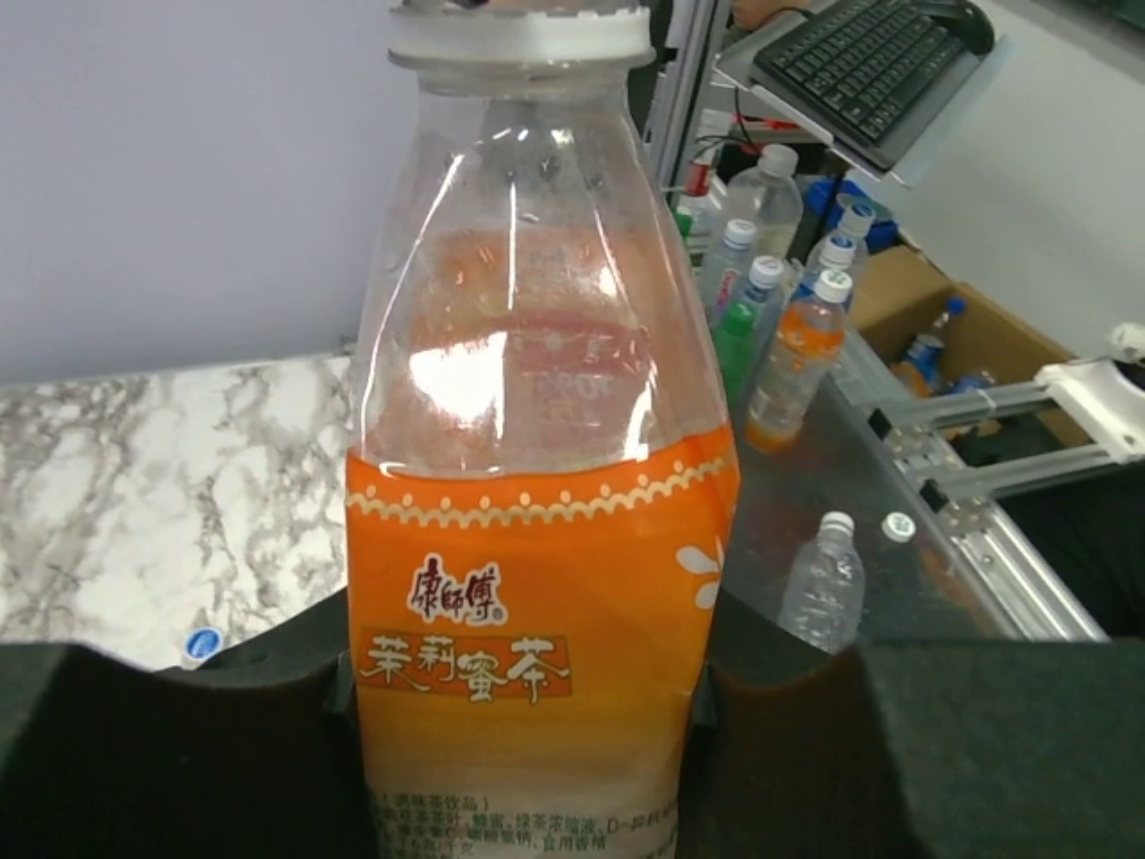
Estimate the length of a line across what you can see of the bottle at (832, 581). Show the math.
True span ≈ 6.6 cm
Opposite edges: (791, 571), (862, 589)
Span in the image = √((862 − 791)² + (589 − 571)²) = 73 px
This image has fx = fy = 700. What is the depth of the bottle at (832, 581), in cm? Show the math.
Distance = focal length × true span / span in the image = 700 × 6.6 / 73 = 63.3 cm
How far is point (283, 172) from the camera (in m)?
0.686
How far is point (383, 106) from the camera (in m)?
0.672
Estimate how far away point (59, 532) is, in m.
0.618
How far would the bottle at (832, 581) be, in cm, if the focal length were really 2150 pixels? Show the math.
Distance = focal length × true span / span in the image = 2150 × 6.6 / 73 = 194.4 cm
